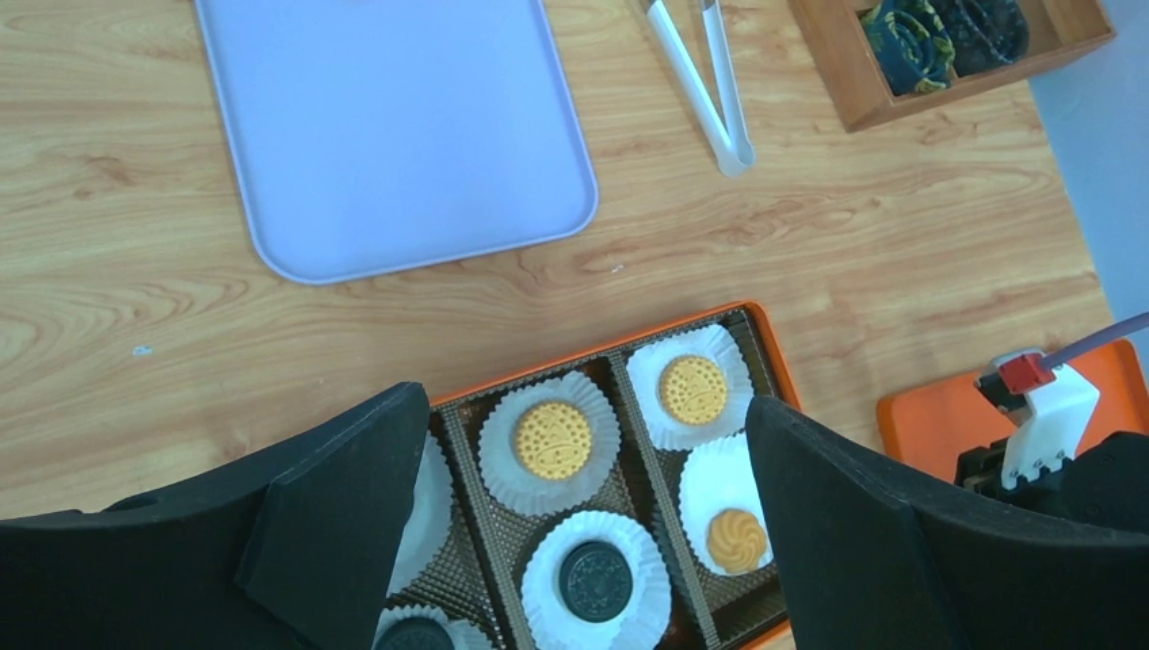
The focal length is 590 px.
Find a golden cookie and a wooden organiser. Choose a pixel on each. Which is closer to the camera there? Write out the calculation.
Golden cookie: pixel (552, 434), depth ≈ 36.6 cm
Wooden organiser: pixel (1071, 30), depth ≈ 58.2 cm
Depths: 36.6 < 58.2
Closer to the camera: golden cookie
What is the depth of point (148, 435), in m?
0.312
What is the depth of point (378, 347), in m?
0.359
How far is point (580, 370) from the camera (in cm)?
37.3
